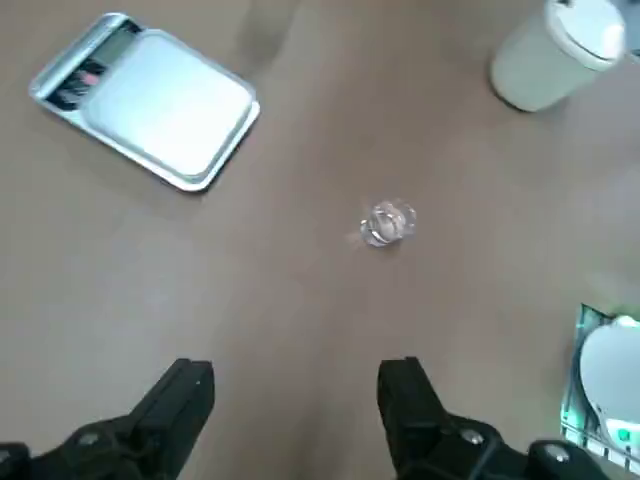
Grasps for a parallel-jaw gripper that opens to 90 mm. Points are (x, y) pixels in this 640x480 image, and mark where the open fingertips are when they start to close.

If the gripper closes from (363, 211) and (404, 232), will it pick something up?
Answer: Yes

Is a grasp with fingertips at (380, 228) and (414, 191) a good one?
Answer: No

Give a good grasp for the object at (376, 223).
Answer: [[360, 208], [406, 236]]

